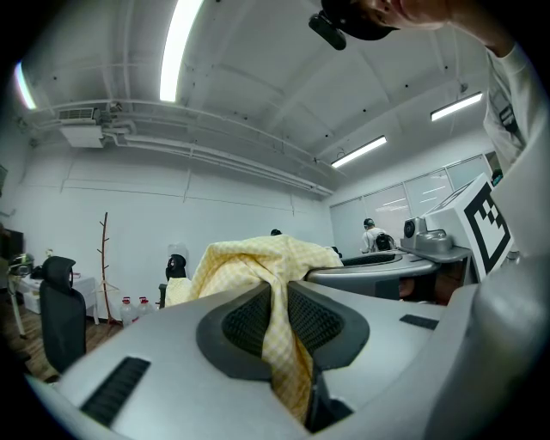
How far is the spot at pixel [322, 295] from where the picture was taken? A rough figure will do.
7 centimeters
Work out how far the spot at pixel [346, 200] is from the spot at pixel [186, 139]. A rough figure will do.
413 centimeters
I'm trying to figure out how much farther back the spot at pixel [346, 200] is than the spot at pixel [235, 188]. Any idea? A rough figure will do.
88 centimeters
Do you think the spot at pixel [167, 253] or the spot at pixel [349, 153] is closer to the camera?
the spot at pixel [167, 253]
